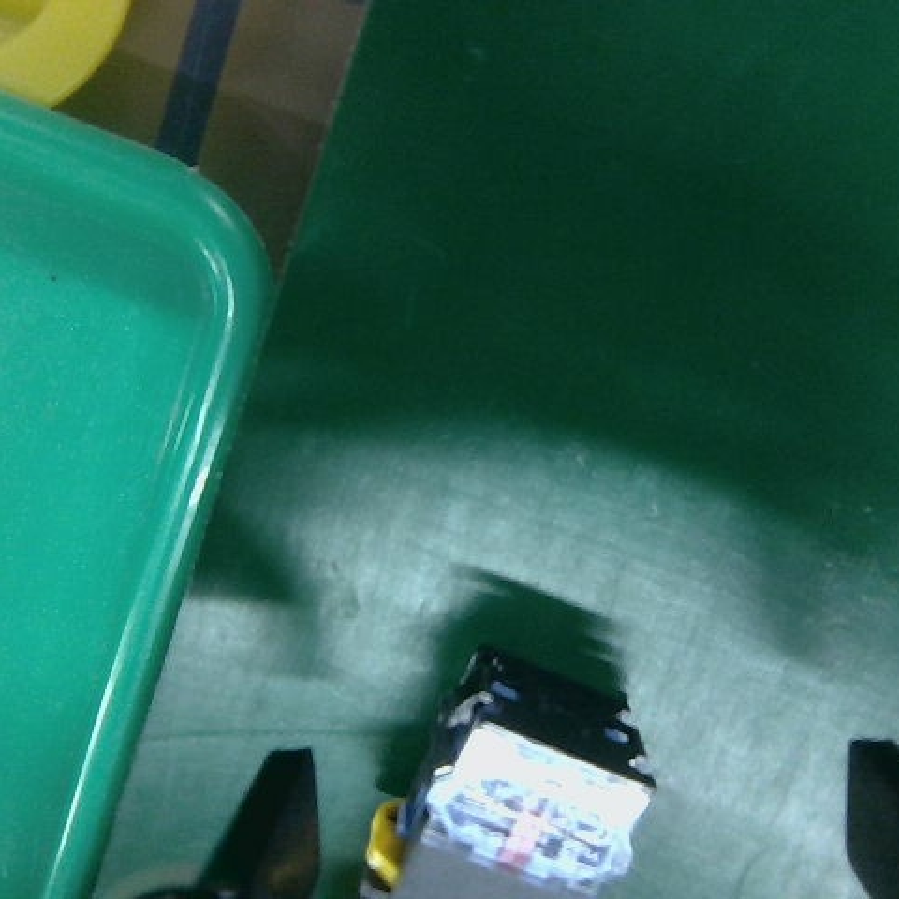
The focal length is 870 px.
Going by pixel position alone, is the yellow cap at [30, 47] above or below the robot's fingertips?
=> In the frame, the yellow cap at [30, 47] is above the robot's fingertips.
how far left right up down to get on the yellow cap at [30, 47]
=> About 4.2 in to the left and 5.3 in up.
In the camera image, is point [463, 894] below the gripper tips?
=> Yes.
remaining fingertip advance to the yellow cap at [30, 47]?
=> That'd be 1.0 in.
